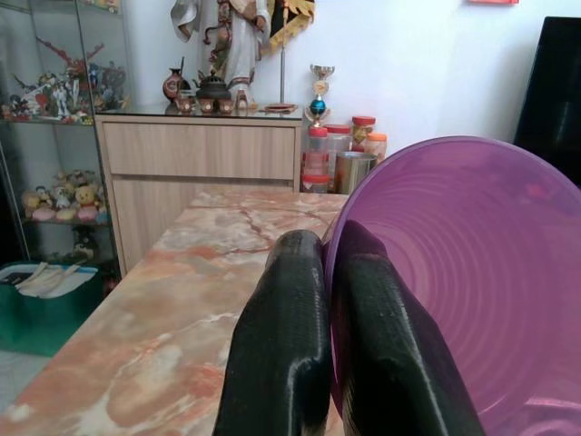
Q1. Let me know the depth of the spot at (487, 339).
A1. roughly 12.6 cm

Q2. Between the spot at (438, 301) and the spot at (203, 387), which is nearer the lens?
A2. the spot at (438, 301)

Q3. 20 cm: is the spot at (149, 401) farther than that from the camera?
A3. yes

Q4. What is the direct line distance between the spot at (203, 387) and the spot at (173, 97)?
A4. roughly 133.0 cm

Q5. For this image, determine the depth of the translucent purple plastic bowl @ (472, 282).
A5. roughly 13.6 cm

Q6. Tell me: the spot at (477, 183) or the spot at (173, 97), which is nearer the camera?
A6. the spot at (477, 183)

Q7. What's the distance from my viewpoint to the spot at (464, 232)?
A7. roughly 13.3 cm

